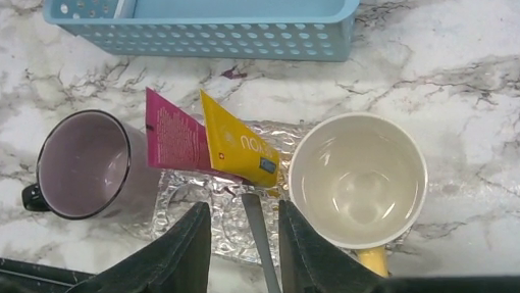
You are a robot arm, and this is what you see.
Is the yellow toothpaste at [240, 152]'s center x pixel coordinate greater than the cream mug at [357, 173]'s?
no
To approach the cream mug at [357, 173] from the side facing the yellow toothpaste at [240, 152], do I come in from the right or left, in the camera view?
left
